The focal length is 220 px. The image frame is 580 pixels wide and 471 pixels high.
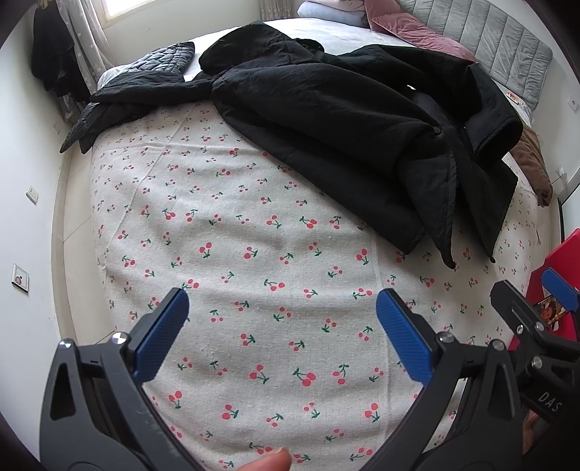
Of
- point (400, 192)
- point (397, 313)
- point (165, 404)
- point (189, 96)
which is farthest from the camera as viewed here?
point (189, 96)

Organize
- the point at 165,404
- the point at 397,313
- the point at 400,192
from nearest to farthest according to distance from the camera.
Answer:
the point at 397,313 → the point at 165,404 → the point at 400,192

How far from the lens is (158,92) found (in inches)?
12.54

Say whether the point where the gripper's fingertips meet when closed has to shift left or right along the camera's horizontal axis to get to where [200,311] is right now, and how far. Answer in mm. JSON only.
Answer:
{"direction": "left", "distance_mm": 68}

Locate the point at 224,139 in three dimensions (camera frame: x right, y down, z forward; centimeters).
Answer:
(-7.8, -12.4, 27.7)

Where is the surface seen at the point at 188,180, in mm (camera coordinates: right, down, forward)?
(-110, -60, 242)

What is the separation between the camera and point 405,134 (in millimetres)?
179

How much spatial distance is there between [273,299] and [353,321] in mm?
68

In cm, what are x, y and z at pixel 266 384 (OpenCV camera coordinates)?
(-1.1, 11.6, 14.0)

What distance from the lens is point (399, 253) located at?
0.193 m

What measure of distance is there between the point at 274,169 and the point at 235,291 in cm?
13.6

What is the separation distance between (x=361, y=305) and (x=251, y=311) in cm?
9.0

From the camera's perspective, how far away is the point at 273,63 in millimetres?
309

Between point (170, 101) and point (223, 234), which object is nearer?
point (223, 234)

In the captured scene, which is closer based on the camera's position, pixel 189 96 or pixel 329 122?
pixel 329 122

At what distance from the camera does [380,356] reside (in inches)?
5.77

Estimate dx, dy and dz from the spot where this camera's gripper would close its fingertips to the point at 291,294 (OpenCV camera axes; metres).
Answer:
(0.008, 0.017, 0.046)

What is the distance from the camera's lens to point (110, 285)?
7.02 inches

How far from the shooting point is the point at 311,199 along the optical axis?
0.714ft

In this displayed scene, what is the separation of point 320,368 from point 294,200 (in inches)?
6.03

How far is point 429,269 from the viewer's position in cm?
18.3

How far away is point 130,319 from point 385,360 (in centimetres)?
22.8

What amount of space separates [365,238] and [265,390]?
0.158 m

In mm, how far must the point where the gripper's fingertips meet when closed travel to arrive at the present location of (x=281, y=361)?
67

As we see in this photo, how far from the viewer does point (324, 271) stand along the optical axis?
0.187m

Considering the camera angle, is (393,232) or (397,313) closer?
(397,313)

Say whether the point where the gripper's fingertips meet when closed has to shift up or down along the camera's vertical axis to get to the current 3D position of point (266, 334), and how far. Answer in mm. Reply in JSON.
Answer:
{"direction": "down", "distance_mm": 45}
